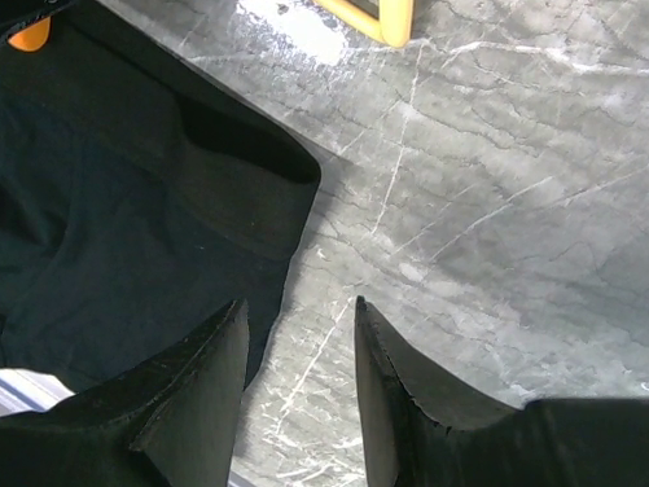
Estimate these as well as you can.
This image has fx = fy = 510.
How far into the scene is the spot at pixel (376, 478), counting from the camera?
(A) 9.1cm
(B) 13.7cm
(A)
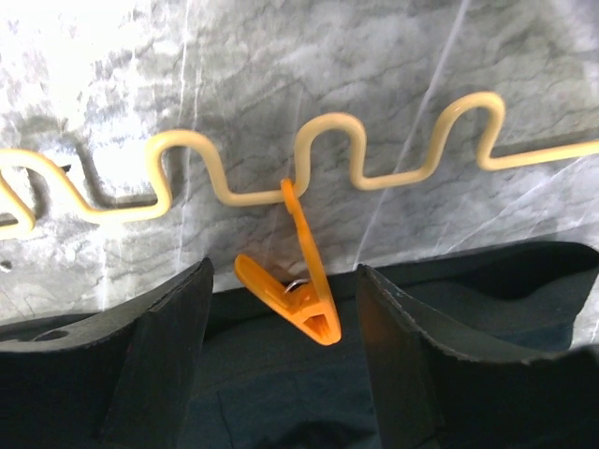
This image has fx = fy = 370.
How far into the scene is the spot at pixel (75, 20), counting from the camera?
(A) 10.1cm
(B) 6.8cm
(A)
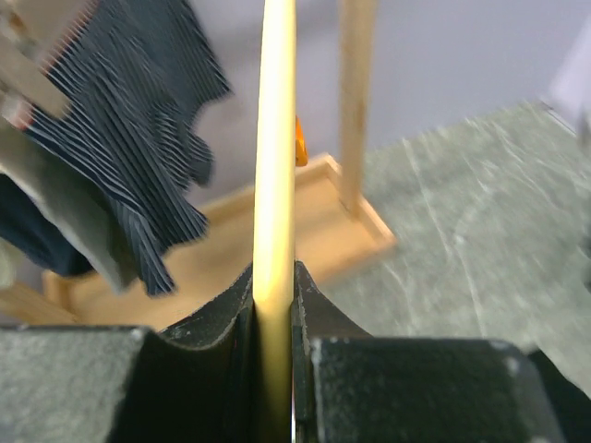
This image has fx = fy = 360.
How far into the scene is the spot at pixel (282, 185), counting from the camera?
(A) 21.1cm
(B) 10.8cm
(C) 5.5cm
(B)
